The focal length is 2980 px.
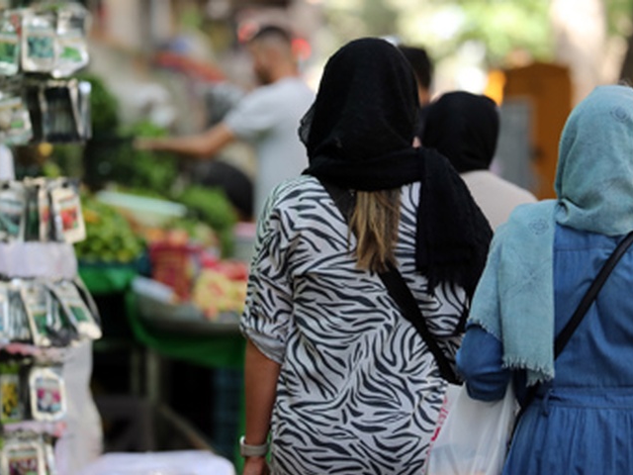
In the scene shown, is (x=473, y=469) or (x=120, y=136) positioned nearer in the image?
(x=473, y=469)

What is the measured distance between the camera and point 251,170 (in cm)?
4048

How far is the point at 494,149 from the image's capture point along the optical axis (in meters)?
10.9

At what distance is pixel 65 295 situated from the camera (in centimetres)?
993

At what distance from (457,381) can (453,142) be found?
2931mm

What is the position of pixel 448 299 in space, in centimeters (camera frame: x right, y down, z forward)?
(34, 16, 776)

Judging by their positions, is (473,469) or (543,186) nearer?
(473,469)

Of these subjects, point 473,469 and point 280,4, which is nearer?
point 473,469

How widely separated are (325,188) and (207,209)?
1113 cm

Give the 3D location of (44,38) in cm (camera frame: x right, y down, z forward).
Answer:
(-89, -65, 977)

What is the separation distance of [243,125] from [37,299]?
5925 mm

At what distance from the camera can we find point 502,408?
724 cm

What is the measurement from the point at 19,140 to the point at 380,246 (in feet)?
8.06

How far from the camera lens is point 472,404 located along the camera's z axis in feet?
23.8

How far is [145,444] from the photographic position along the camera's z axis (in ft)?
51.3

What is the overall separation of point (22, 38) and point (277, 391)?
7.39 ft

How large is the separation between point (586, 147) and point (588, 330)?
1.39ft

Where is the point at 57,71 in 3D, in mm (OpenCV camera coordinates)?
(-857, -549, 9867)

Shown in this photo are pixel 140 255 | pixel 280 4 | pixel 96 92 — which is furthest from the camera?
pixel 280 4

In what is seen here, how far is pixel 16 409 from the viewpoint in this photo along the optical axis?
9790 mm

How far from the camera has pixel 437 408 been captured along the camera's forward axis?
762 cm

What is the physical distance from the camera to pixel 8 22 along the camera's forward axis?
31.8 feet

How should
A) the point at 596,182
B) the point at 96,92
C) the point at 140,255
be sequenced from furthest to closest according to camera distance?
the point at 96,92
the point at 140,255
the point at 596,182
